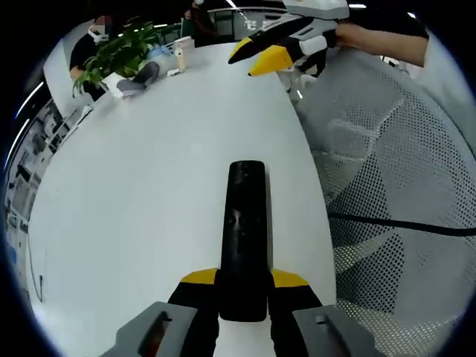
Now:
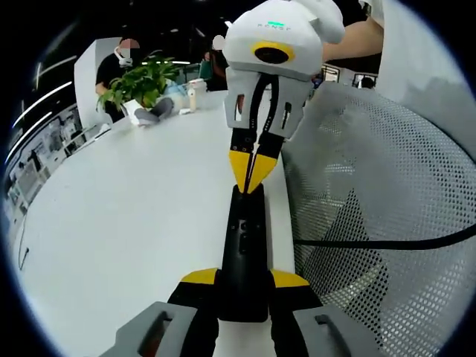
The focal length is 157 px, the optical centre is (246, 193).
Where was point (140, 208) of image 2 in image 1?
[149, 199]
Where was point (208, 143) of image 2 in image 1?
[210, 106]
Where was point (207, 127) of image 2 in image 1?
[204, 86]
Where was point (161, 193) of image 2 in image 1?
[170, 174]
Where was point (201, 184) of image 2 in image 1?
[217, 158]
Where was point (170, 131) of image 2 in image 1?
[161, 96]
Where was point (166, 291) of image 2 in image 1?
hidden
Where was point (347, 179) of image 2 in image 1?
[372, 152]
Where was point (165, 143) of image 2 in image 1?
[159, 112]
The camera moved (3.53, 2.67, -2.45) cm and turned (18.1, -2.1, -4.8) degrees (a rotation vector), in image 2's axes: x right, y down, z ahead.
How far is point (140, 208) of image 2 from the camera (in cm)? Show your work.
Match in image 1: (149, 199)
Lens distortion: too large to triangulate
Estimated depth ≈ 18.1 cm
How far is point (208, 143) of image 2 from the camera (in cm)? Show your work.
Match in image 1: (210, 106)
Lens distortion: too large to triangulate
Estimated depth ≈ 31.7 cm
